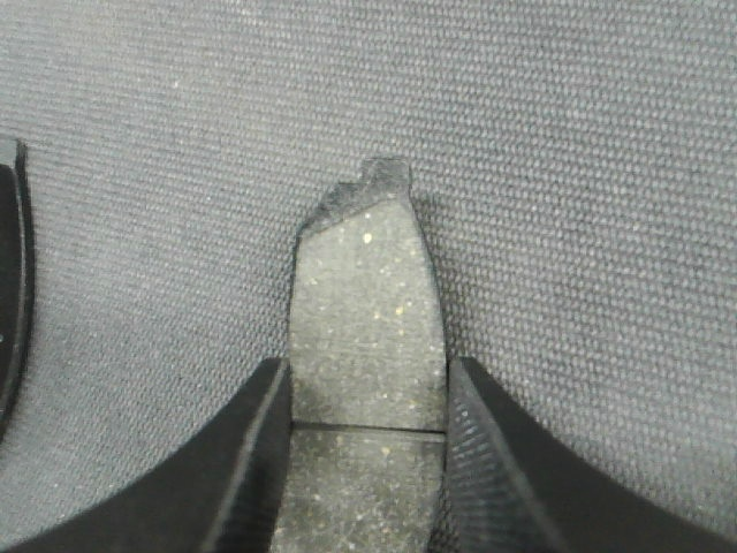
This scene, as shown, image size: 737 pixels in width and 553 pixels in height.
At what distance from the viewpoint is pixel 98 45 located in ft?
0.578

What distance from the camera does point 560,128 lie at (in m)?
0.136

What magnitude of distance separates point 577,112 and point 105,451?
0.520ft

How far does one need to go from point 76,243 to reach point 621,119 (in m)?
0.155

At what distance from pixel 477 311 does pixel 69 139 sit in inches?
5.27

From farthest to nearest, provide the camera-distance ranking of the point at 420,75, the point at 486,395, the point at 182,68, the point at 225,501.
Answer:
the point at 182,68, the point at 420,75, the point at 486,395, the point at 225,501

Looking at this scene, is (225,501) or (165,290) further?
(165,290)

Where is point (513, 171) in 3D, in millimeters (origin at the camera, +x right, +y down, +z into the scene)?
(35, -21, 138)

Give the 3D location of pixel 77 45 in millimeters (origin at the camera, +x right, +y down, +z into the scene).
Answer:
(-90, -66, 178)

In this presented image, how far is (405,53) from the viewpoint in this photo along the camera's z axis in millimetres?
148

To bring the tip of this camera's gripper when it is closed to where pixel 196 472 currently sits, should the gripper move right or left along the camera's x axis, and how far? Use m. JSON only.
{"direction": "left", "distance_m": 0.023}

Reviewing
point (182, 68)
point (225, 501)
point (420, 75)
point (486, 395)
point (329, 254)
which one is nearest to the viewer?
point (225, 501)

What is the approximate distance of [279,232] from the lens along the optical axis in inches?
6.11

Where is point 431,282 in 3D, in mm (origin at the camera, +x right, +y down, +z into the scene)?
(14, 5, 120)

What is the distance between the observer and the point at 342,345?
0.392 ft

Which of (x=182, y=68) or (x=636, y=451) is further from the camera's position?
(x=182, y=68)

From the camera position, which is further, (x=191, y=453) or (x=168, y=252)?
(x=168, y=252)

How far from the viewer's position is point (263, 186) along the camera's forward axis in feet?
0.517

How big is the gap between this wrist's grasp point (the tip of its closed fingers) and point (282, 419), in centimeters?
2.1

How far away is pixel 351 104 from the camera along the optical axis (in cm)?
15.1

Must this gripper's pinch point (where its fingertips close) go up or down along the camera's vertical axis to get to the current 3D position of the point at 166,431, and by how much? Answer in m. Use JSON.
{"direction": "down", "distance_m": 0.019}

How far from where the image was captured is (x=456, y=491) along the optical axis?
0.359ft

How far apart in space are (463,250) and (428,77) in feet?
0.149

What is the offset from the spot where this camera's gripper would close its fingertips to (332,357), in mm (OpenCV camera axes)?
(-7, -9, -1)

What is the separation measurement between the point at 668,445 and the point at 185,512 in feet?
0.347

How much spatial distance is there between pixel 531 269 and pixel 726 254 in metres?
0.040

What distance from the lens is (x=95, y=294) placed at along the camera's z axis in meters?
0.171
